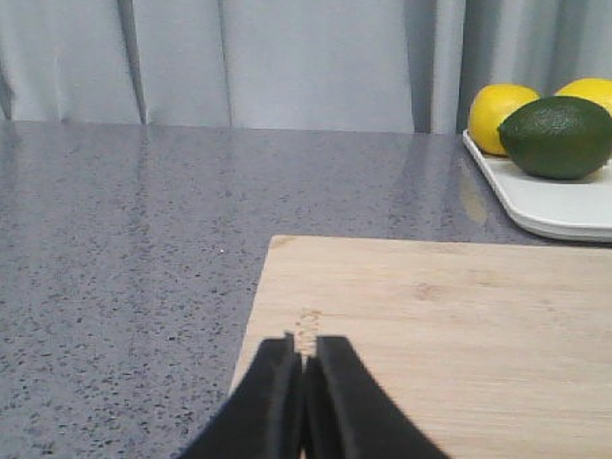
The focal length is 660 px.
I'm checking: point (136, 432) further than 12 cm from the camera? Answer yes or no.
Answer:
yes
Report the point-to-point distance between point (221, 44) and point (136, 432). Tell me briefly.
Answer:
About 47.3 cm.
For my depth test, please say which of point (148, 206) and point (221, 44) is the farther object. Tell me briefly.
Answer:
Point (221, 44).
